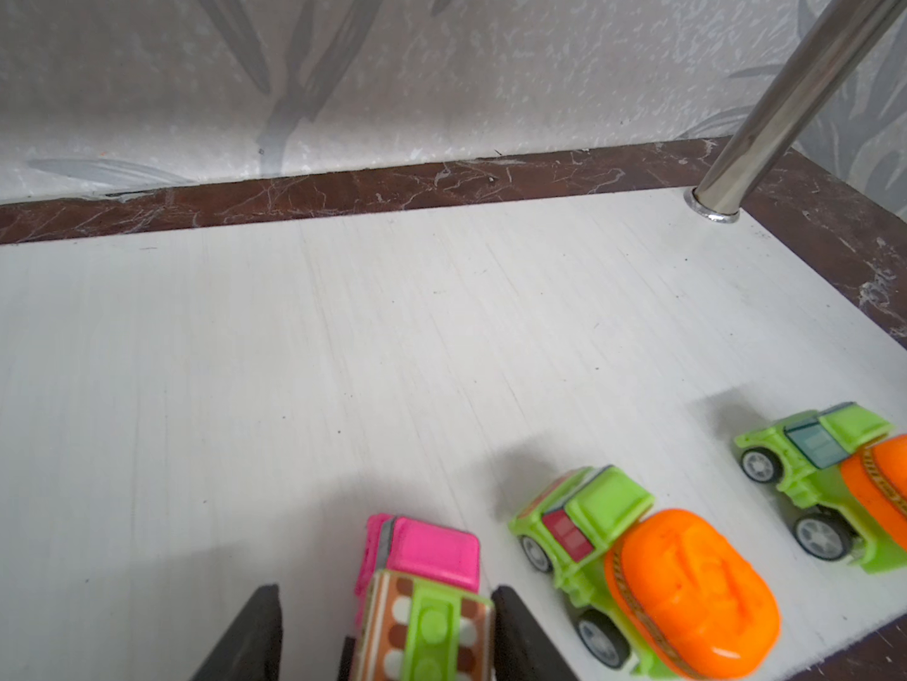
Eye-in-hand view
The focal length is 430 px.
I need to line up with the pink-and-green car located at x=434, y=556. How far sideways in cm?
=> 1 centimeter to the right
quick one: wrist camera frame, up or down for the fingers to point at the pink-and-green car located at x=434, y=556
=> up
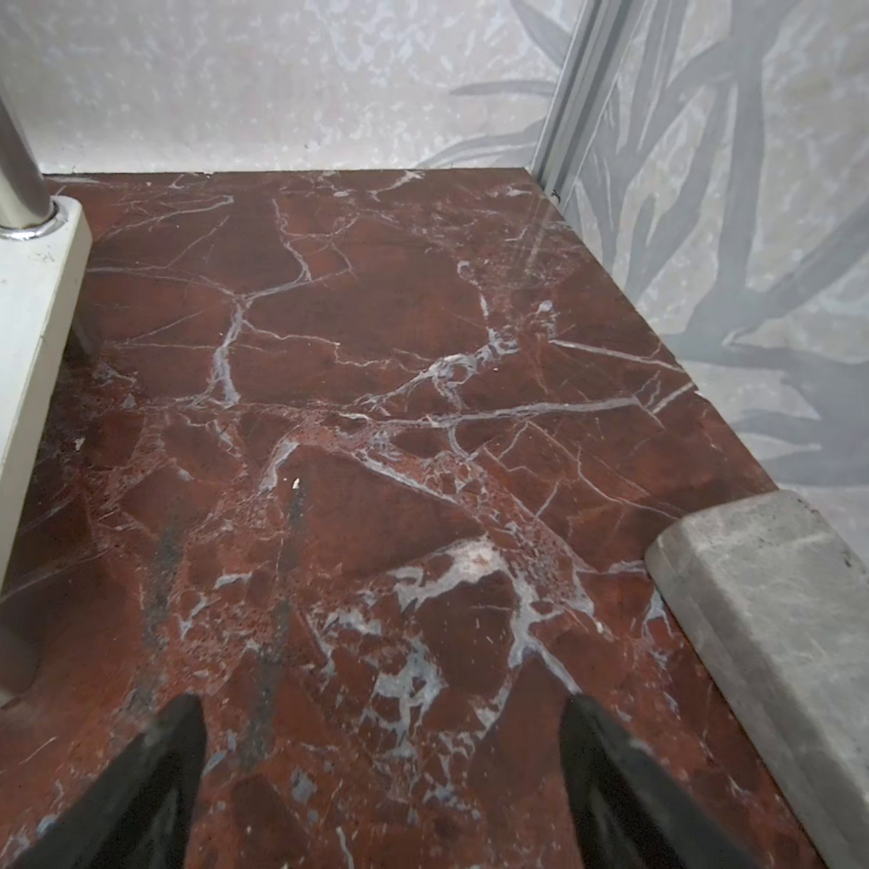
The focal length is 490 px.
I need to line up with the grey block located at x=812, y=662. How far sideways in cm?
=> 15 centimeters to the right
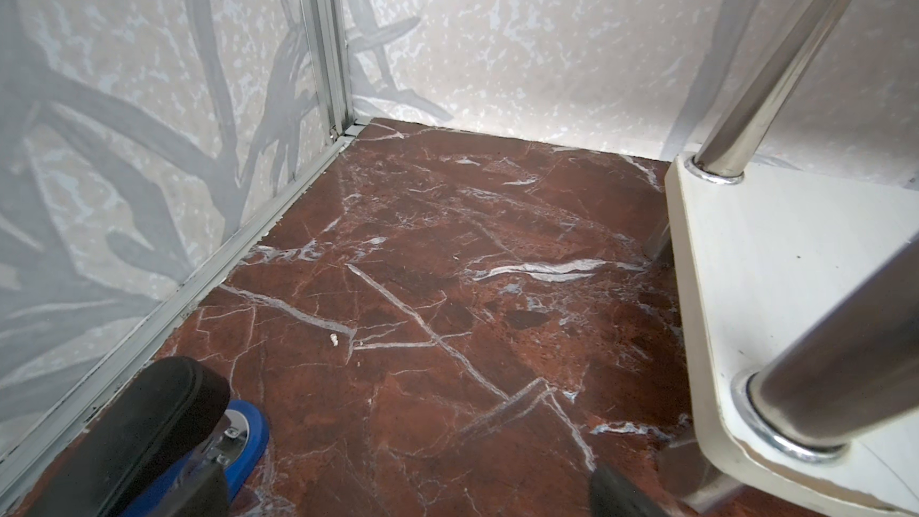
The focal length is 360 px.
I need to line up with the blue stapler located at x=243, y=451. How far sideways in cm?
=> 8 centimeters to the left
